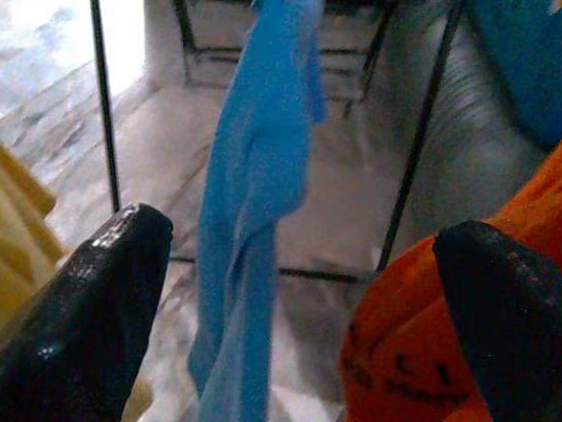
The spot at (347, 292) — depth? It's 87.8cm away.
distance camera the spot at (464, 325) 9.2cm.
Depth of the spot at (177, 317) from the viewer? 82.7cm or so.
What's the camera depth reading for the spot at (515, 324)? 7.6cm or so.
